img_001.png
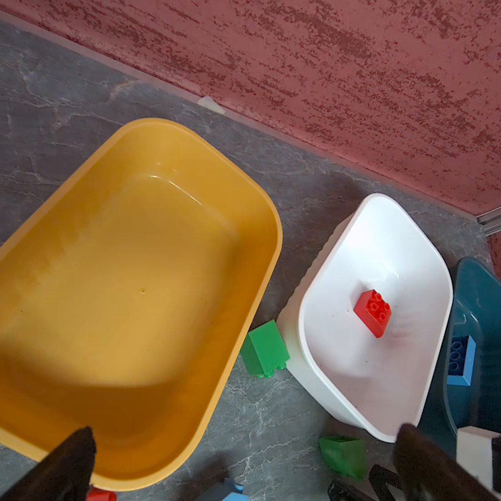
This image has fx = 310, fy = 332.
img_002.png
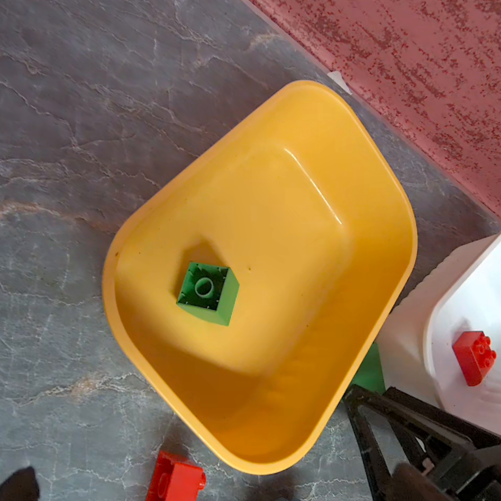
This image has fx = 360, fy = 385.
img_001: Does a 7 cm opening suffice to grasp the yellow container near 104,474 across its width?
No
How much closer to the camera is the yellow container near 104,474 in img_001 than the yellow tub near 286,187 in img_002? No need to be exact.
14 cm
